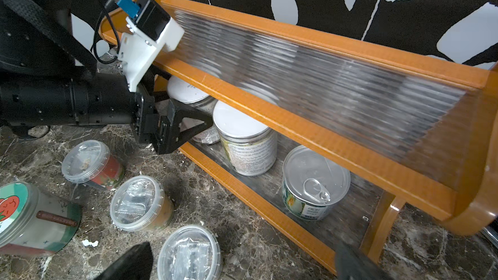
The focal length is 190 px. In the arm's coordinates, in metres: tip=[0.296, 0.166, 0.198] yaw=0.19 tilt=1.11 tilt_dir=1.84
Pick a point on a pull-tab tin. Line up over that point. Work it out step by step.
Pull-tab tin: pixel (315, 182)
Going straight down, the gripper lands at: (262, 278)
Error right in the image ≈ 0.070 m
Error up in the image ≈ 0.081 m
Image right, in the arm's axes = (cos(yaw), sin(yaw)) = (cos(0.19), sin(0.19)) = (0.982, 0.189)
Image up, in the arm's axes = (-sin(yaw), cos(yaw)) = (-0.189, 0.982)
Move = error right * image right + error up * image up = 0.070 * (0.982, 0.189) + 0.081 * (-0.189, 0.982) = (0.053, 0.093) m
New position = tip + move = (0.296, 0.166) + (0.053, 0.093) = (0.349, 0.259) m
Length of the move = sqrt(0.053^2 + 0.093^2) = 0.107 m
Lined up before the move (within 0.02 m)? 0.107 >= 0.02, so no
